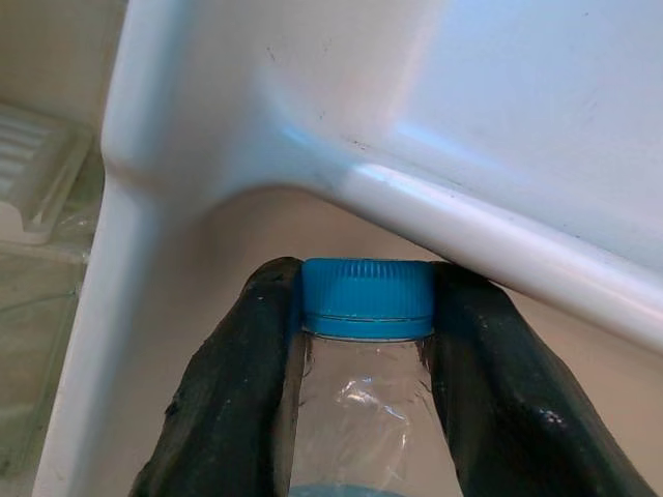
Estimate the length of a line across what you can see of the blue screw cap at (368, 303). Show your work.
Actual size ≈ 1.7 cm
Endpoints: (368, 259), (368, 340)
Size in the image = 340 - 259 = 81 px
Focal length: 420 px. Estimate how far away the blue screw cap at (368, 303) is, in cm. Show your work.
Distance = focal length × actual size / size in the image = 420 × 1.7 / 81 = 8.8 cm
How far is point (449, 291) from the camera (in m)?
0.081
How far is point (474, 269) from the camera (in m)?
0.070
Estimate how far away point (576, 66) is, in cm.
10.2
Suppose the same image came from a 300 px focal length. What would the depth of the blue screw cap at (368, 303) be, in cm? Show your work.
Distance = focal length × actual size / size in the image = 300 × 1.7 / 81 = 6.3 cm
